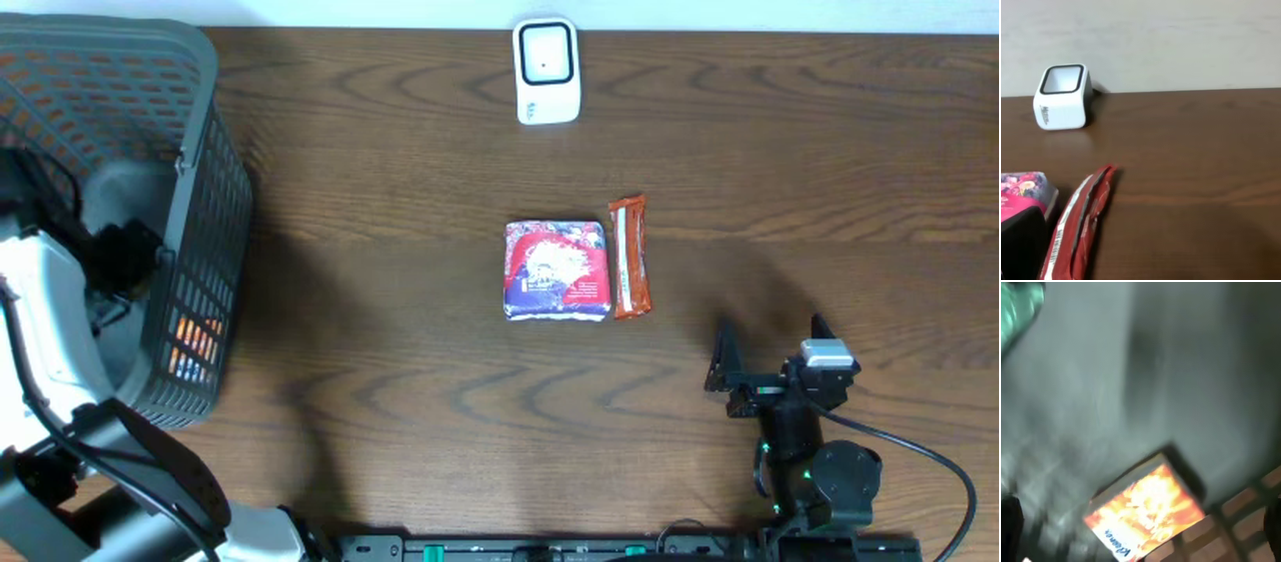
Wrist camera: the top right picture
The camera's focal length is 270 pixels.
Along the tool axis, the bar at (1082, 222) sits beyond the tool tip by 130 millimetres.
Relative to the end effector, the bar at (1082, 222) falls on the left.
